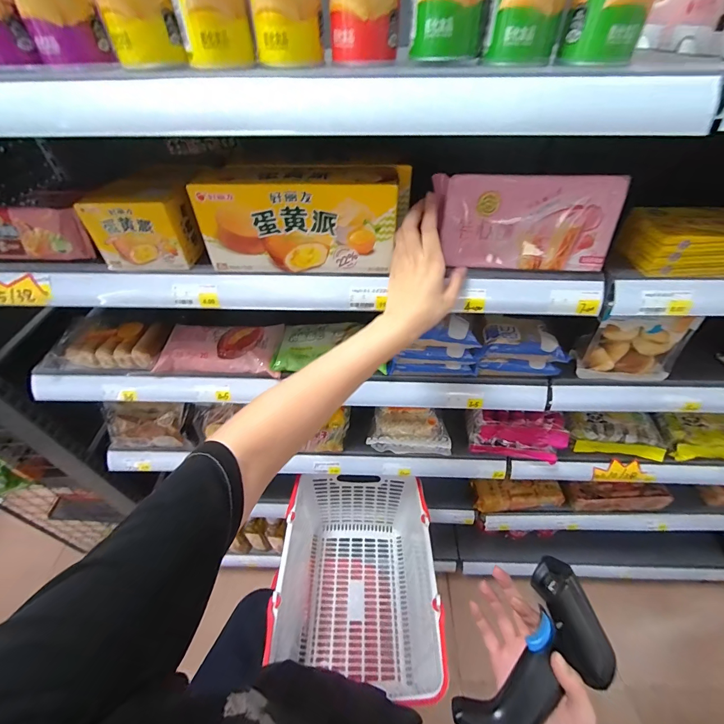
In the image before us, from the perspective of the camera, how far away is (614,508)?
0.91m

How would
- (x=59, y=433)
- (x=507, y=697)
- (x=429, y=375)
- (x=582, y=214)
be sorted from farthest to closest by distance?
(x=59, y=433), (x=429, y=375), (x=582, y=214), (x=507, y=697)

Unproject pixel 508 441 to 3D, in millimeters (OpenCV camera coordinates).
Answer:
(305, 165, 735)

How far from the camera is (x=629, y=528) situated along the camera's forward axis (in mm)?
924

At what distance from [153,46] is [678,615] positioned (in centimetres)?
197.5

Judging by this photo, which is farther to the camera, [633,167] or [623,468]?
[623,468]

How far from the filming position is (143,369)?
583 millimetres

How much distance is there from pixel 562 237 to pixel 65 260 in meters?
0.64

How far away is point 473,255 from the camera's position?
439 mm

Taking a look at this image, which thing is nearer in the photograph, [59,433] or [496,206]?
[496,206]

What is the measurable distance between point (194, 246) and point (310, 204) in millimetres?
175

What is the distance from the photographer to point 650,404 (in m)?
0.57

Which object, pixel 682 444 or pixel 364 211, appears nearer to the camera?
pixel 364 211

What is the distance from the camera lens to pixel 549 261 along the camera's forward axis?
43.2 cm

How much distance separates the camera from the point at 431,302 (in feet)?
1.26

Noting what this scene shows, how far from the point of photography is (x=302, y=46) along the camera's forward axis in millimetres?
327

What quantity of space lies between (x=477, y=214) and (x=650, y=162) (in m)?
0.41

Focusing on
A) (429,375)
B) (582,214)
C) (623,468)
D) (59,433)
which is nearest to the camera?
(582,214)

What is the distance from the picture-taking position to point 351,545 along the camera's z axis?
0.95 meters

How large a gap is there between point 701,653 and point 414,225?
1.74 metres

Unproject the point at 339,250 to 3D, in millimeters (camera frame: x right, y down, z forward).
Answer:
(-28, -135, 427)

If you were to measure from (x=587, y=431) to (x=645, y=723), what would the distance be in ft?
3.85

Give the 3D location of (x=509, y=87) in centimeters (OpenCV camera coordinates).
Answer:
(12.1, -22.4, 28.8)
